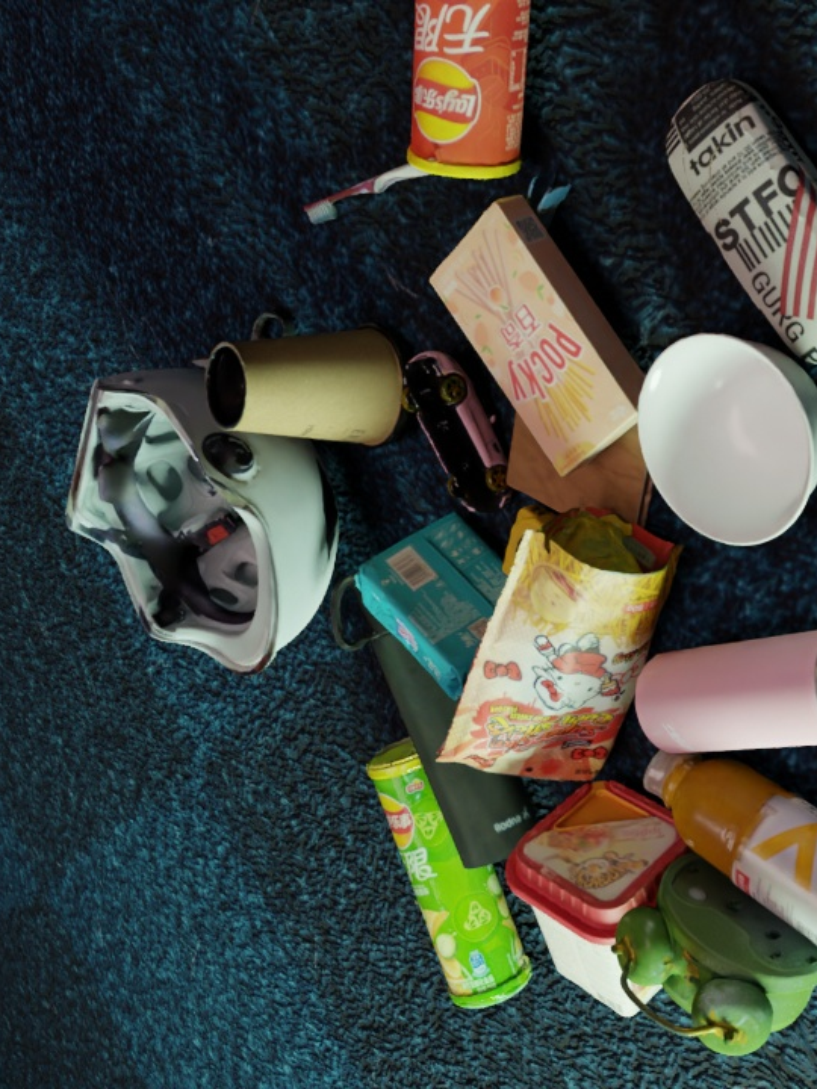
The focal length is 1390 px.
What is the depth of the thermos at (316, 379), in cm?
99.6
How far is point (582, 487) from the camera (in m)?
0.896
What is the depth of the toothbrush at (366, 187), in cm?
96.4
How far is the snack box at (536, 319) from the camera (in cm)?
86.1
